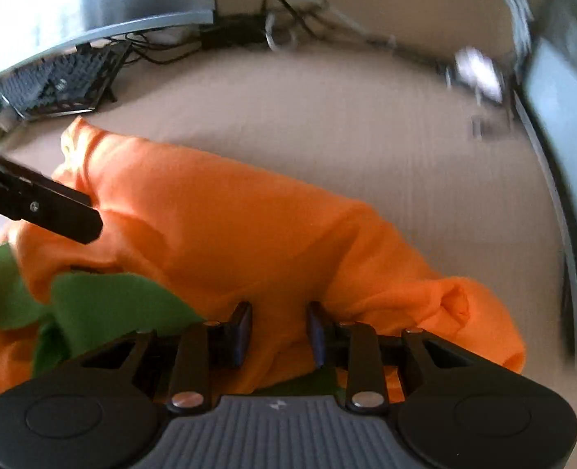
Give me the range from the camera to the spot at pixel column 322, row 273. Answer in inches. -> 5.7 inches
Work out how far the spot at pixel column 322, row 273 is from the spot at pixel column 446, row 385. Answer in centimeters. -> 9.1 centimeters
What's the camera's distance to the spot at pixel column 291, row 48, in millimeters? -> 385 millimeters
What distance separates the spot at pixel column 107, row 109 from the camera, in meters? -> 0.331 meters
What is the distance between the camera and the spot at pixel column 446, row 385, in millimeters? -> 57 millimeters
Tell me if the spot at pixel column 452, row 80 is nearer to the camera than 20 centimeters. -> No
